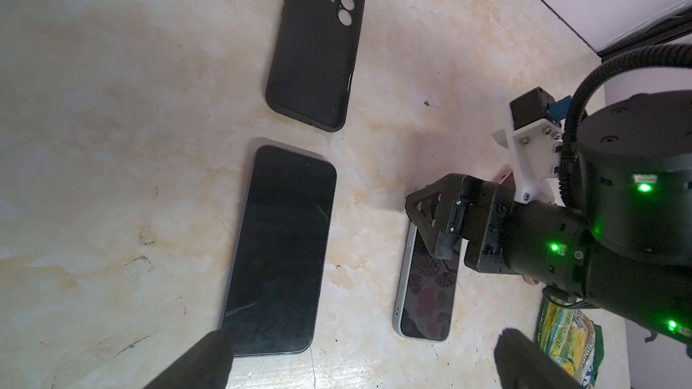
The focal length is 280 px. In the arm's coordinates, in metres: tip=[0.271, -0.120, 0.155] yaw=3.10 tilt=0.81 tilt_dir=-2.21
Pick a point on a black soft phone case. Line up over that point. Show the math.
Black soft phone case: pixel (316, 44)
Going straight down, the gripper lands at: (263, 291)
Offset right in the picture ≈ 0.037 m
Offset up in the picture ≈ 0.205 m
Picture right, in the arm's axes = (cos(yaw), sin(yaw)) = (cos(3.10), sin(3.10)) = (-0.999, 0.042)
Picture up, in the arm's axes = (-sin(yaw), cos(yaw)) = (-0.042, -0.999)
Move = offset right · picture right + offset up · picture up = 0.037 · (-0.999, 0.042) + 0.205 · (-0.042, -0.999) = (-0.046, -0.203) m
New position = tip + move = (0.271, -0.120) + (-0.046, -0.203) = (0.225, -0.323) m
Distance to move = √((-0.046)² + (-0.203)²) = 0.208 m
Lined up before moving (within 0.02 m)? 0.208 ≥ 0.02, so no
